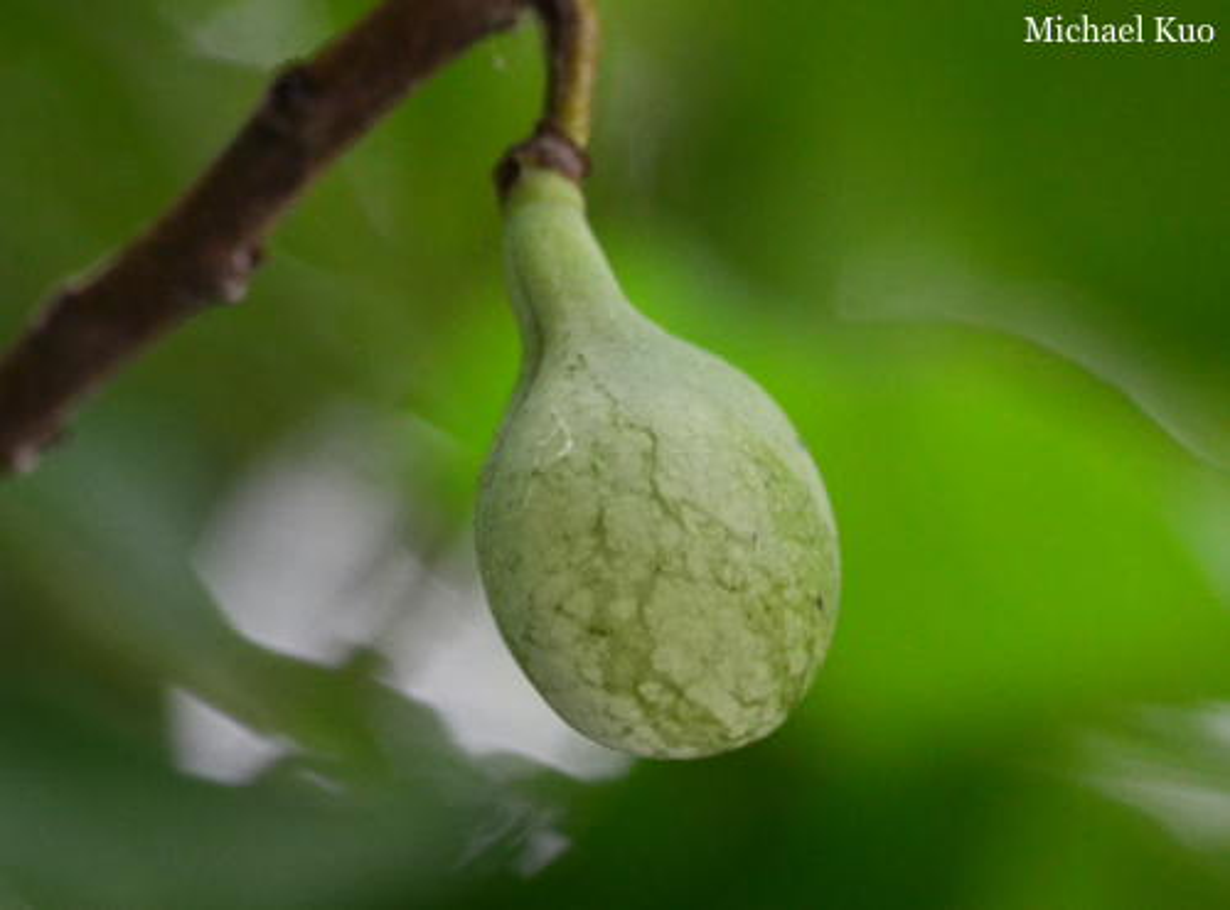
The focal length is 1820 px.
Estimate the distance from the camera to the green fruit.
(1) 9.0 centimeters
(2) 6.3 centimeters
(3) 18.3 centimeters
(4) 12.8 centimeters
4
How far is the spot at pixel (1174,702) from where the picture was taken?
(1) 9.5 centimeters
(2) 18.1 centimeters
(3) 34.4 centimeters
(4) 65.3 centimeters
2
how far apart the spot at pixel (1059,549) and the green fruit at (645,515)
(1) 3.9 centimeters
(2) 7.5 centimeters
2
